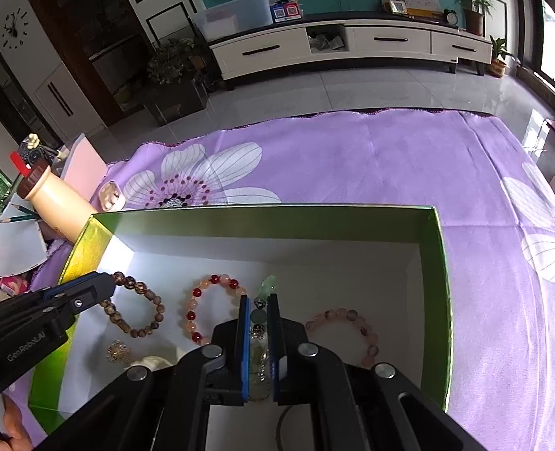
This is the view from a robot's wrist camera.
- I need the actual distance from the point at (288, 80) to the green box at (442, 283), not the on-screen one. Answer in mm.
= 1654
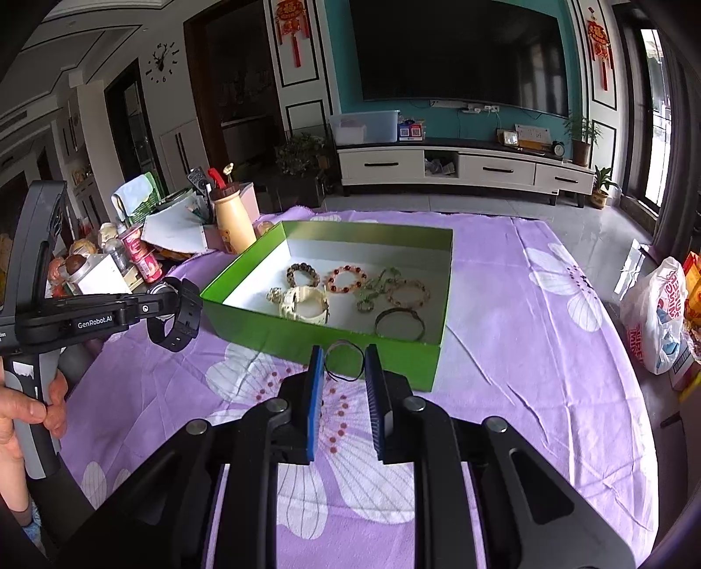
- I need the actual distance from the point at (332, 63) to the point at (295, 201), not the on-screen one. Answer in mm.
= 1163
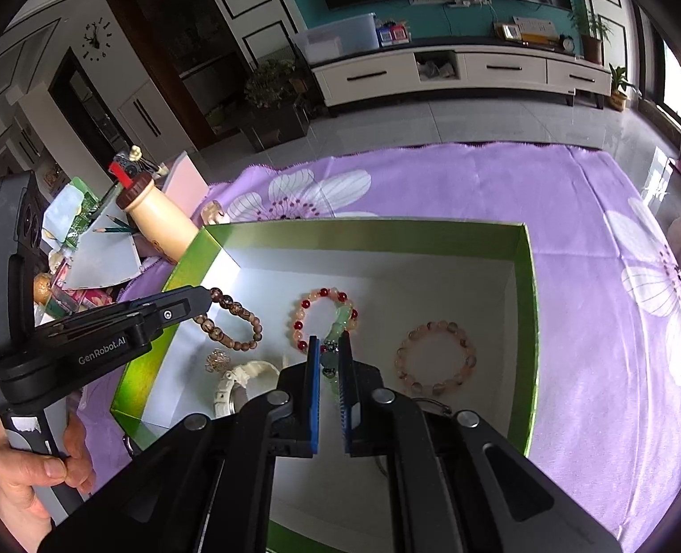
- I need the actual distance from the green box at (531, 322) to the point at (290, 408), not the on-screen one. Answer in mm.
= 117
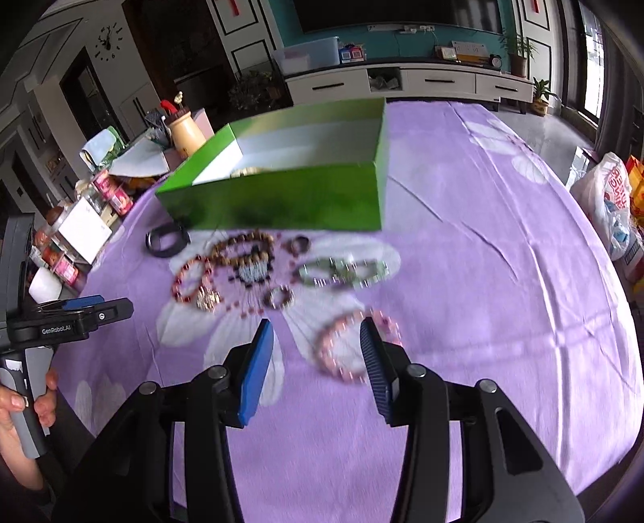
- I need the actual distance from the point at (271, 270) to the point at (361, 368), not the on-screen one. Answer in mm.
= 124
